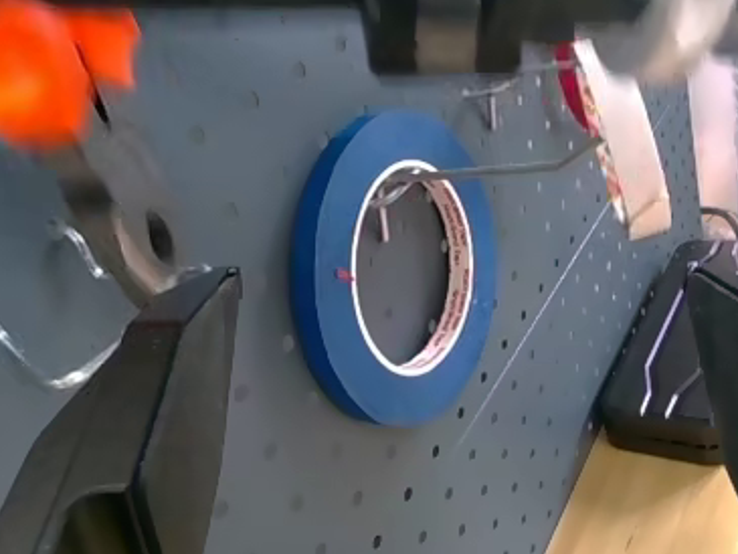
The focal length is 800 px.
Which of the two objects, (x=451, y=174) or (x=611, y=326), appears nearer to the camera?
(x=451, y=174)

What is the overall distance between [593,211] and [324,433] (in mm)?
266

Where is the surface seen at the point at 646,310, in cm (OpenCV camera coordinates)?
(19.9, 2.4, 55.5)

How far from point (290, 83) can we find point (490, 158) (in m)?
0.14

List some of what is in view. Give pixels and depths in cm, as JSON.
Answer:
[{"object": "blue tape roll", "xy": [397, 267], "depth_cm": 30.4}]

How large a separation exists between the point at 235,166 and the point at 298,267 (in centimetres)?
3.8

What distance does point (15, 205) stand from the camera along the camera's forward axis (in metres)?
0.19

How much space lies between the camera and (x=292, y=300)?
0.26 metres

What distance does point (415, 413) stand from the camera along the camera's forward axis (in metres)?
0.30

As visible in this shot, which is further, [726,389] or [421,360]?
[421,360]

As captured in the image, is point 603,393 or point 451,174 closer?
point 451,174

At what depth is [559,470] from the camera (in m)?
0.44

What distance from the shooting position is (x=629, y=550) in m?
0.42

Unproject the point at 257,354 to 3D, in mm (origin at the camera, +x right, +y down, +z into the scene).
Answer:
(-33, 24, 248)

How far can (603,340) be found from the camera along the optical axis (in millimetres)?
490

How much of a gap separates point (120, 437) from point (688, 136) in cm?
65.5

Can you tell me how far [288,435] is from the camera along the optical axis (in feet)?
0.85

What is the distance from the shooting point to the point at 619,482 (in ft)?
1.50
